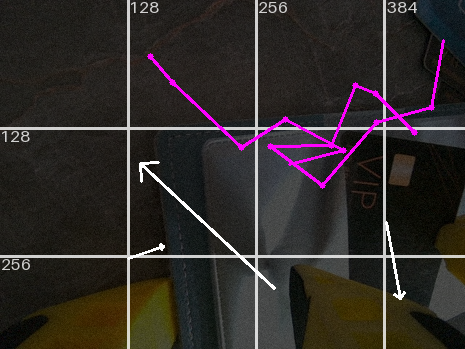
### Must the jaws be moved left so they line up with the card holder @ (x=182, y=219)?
Yes.

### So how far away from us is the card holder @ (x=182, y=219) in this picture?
Estimated at 0.083 meters.

